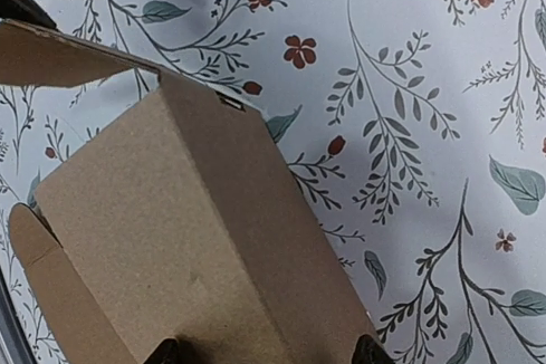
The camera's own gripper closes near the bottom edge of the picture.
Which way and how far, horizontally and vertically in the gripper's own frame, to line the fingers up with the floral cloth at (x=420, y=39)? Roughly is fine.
Right: 3 inches, then up: 3 inches

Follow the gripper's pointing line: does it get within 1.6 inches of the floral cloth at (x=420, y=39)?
No

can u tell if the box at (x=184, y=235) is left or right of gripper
Left

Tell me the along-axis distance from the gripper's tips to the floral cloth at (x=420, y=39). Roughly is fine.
About 4 inches

